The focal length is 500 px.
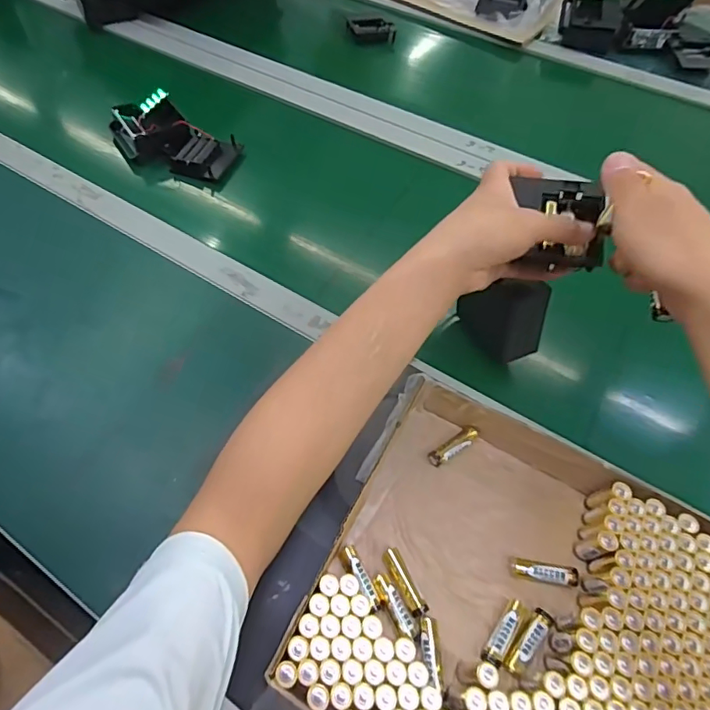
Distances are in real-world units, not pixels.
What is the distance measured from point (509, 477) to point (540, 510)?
0.112 ft

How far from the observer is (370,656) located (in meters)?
0.35

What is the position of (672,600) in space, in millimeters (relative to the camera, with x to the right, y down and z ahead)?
(216, 167, 390)

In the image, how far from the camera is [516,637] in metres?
0.40

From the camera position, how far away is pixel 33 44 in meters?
1.00

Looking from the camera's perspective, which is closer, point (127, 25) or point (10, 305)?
point (10, 305)

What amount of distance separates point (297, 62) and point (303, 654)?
131.6cm

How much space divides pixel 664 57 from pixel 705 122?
13.7cm

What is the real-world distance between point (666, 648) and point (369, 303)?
30.2 centimetres

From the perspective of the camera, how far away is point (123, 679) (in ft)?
0.80

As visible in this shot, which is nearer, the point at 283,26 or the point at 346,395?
the point at 346,395

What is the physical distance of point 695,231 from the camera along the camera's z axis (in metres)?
0.34

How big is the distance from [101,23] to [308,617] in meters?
1.03

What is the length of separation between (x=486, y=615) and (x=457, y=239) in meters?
0.29

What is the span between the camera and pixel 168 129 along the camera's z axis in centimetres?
64.9

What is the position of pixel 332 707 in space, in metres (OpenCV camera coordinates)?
(-0.017, 0.217, 0.332)

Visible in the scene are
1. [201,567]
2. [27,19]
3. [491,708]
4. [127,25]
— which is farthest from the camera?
[27,19]

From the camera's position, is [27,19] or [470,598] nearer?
[470,598]

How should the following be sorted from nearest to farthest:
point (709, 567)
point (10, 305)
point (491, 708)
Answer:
point (491, 708), point (709, 567), point (10, 305)

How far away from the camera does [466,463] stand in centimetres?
46.9

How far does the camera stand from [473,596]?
42.1 centimetres

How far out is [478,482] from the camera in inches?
18.25

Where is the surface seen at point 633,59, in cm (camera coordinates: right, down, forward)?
(49.0, -53.1, 89.6)
